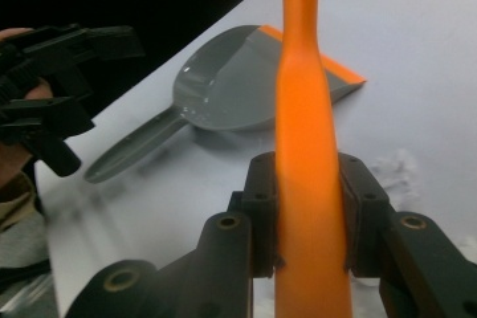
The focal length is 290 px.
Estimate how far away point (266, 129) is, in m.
0.264
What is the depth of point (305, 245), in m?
0.079
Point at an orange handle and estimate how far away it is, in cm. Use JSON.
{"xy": [312, 276], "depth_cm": 7.6}
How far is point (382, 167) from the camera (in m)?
0.208
